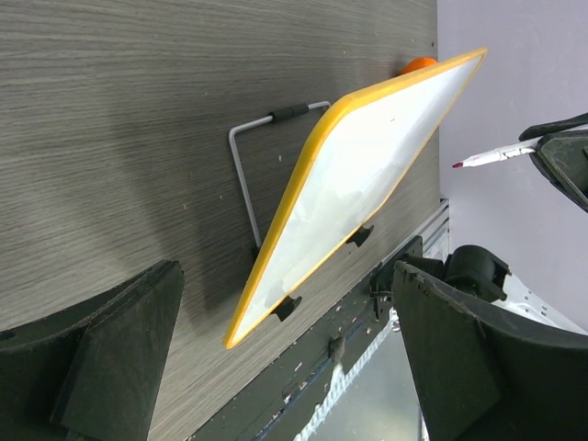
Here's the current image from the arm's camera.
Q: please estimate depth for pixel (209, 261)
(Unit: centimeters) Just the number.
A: 28.2
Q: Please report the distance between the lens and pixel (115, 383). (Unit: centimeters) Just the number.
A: 9.0
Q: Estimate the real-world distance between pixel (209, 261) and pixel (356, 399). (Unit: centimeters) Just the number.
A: 35.1
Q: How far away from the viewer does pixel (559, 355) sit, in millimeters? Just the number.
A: 58
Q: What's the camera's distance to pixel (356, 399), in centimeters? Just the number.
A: 50.8
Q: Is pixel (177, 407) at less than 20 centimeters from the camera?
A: Nope.
